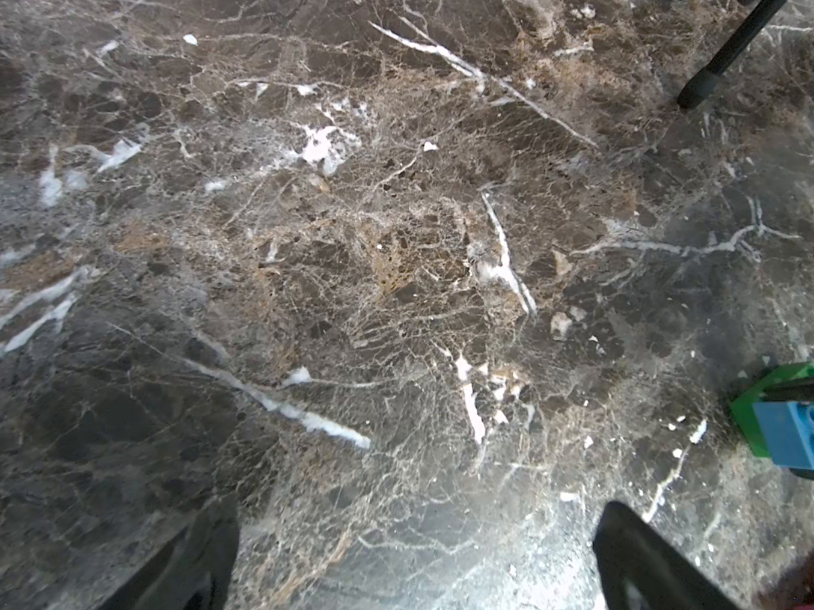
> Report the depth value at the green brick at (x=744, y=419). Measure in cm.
About 24.3 centimetres
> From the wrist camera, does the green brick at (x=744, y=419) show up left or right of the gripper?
Right
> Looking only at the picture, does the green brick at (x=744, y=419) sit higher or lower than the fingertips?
Higher
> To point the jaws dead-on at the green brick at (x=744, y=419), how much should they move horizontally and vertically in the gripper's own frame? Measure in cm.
Right by 20.2 centimetres, down by 8.6 centimetres
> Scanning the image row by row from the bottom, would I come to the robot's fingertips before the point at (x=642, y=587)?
No
